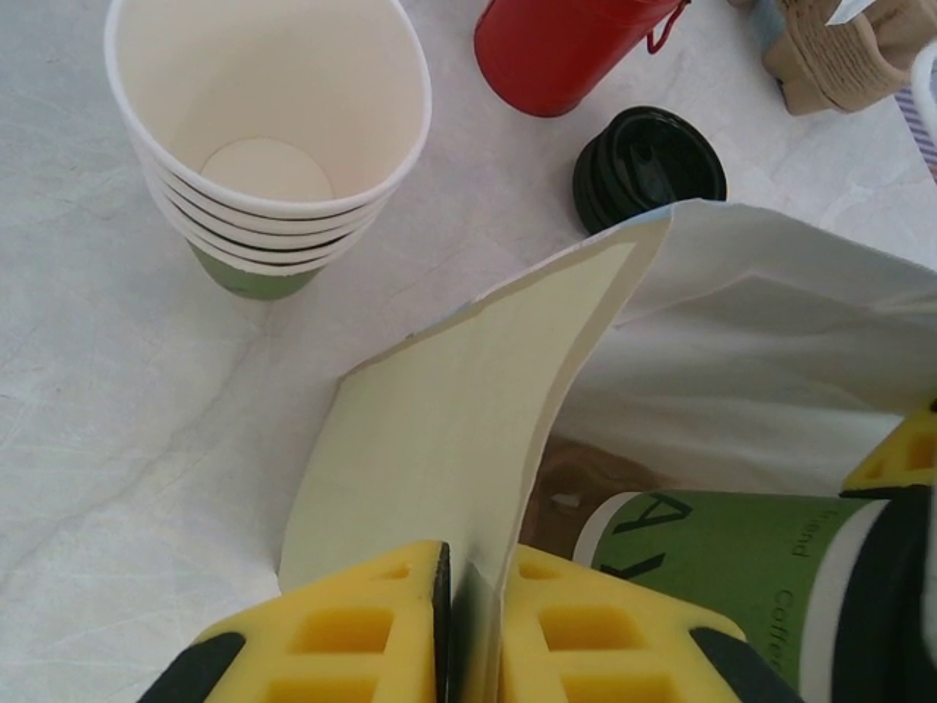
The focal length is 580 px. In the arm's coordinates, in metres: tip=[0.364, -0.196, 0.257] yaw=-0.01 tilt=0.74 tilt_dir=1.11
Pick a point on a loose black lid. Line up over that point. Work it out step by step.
Loose black lid: pixel (649, 164)
Going straight down, the gripper lands at: (465, 571)
Gap right in the image ≈ 0.204 m
Gap up in the image ≈ 0.209 m
Image right, in the arm's axes = (cos(yaw), sin(yaw)) = (cos(-0.01), sin(-0.01)) = (1.000, -0.010)
Image up, in the arm's axes = (-sin(yaw), cos(yaw)) = (0.010, 1.000)
Move = gap right × image right + gap up × image up = 0.204 × (1.000, -0.010) + 0.209 × (0.010, 1.000) = (0.206, 0.207) m
Goal = tip + move = (0.364, -0.196) + (0.206, 0.207) = (0.570, 0.011) m
Length of the move = √(0.206² + 0.207²) = 0.292 m
Lined up before moving (within 0.02 m)? 0.292 ≥ 0.02, so no
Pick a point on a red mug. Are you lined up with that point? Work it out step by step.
Red mug: pixel (565, 53)
Going straight down, the gripper lands at: (465, 571)
Gap right in the image ≈ 0.132 m
Gap up in the image ≈ 0.257 m
Image right, in the arm's axes = (cos(yaw), sin(yaw)) = (cos(-0.01), sin(-0.01)) = (1.000, -0.010)
Image up, in the arm's axes = (-sin(yaw), cos(yaw)) = (0.010, 1.000)
Move = gap right × image right + gap up × image up = 0.132 × (1.000, -0.010) + 0.257 × (0.010, 1.000) = (0.135, 0.256) m
Goal = tip + move = (0.364, -0.196) + (0.135, 0.256) = (0.499, 0.060) m
Length of the move = √(0.135² + 0.256²) = 0.289 m
Lined up (within 0.02 m)? 0.289 ≥ 0.02, so no
